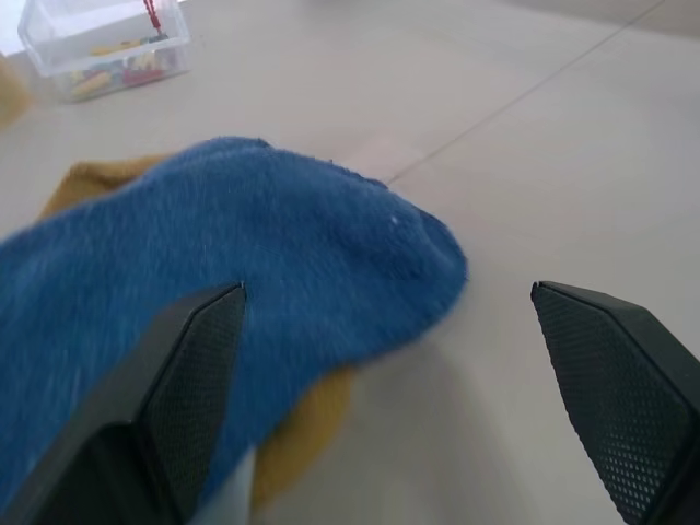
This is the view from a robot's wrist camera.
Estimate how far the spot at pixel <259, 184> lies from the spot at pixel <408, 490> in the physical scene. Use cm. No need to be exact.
approximately 10 centimeters
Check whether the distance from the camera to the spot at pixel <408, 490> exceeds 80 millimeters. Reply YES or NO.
YES
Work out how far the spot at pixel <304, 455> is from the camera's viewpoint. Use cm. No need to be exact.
approximately 12 centimeters
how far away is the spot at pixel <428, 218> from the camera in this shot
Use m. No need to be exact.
approximately 0.16 meters
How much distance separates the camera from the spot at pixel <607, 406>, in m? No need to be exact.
approximately 0.07 meters
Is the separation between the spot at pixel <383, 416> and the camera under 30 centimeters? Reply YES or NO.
YES
